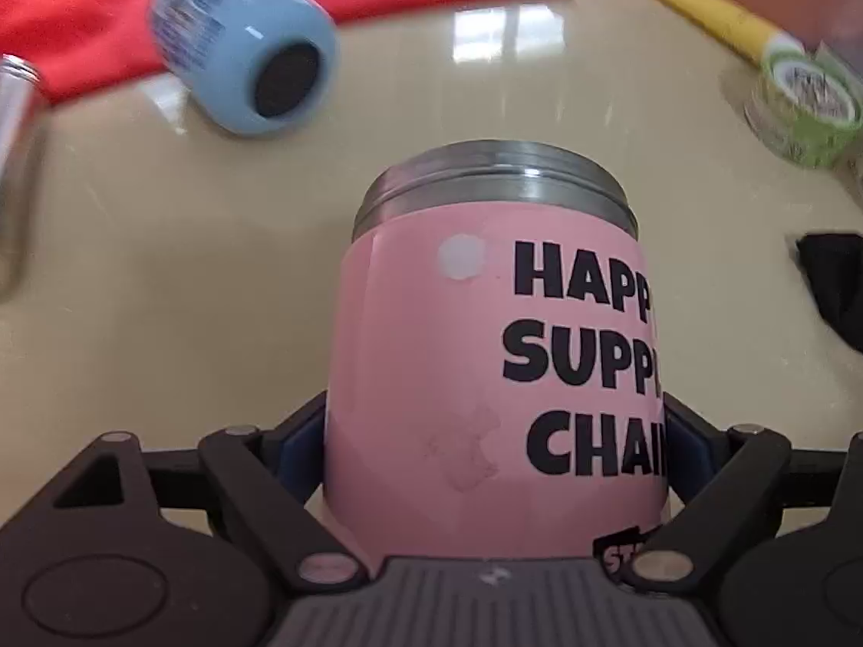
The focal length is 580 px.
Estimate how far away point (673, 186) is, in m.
0.31
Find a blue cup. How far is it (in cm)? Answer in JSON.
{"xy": [251, 47], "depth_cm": 24.5}
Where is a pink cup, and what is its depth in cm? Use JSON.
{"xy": [493, 421], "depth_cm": 9.9}
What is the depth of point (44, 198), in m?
0.26
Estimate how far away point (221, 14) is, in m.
0.24
